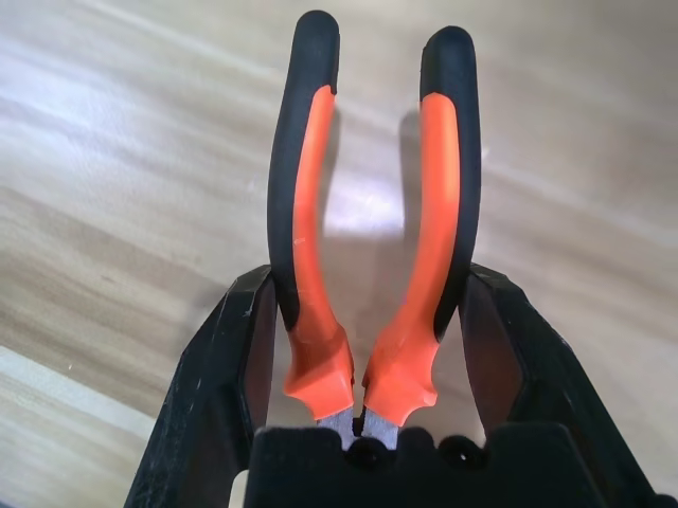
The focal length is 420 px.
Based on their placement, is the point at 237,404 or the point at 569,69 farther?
the point at 569,69

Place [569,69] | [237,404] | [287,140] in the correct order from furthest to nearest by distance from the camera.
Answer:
1. [569,69]
2. [287,140]
3. [237,404]

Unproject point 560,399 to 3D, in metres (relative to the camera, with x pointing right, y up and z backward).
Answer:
(0.042, -0.027, -0.077)

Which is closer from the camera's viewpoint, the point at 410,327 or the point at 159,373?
the point at 410,327

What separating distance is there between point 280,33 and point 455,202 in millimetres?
98

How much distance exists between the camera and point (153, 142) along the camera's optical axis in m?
0.156

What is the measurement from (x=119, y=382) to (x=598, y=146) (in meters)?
0.190

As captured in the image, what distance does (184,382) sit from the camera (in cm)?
8.0

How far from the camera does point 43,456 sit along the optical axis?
0.496ft

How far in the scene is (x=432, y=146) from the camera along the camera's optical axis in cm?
10.7

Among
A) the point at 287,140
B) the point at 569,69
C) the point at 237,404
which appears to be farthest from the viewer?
the point at 569,69

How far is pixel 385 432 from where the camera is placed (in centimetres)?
11.7

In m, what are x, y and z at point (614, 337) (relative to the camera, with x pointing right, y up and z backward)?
(0.094, -0.029, -0.140)

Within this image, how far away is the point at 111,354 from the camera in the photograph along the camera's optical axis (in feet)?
0.498

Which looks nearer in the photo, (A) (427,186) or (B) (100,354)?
(A) (427,186)

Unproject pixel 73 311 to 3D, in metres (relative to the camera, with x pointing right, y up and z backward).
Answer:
(-0.098, -0.022, -0.154)

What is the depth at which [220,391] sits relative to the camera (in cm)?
7.8

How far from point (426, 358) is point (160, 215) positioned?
107mm

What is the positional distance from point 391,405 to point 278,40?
133 mm

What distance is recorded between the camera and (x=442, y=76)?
0.343 ft

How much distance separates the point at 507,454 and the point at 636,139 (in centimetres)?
13.3

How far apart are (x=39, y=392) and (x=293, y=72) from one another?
0.481ft

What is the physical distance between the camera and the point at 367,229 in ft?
0.486
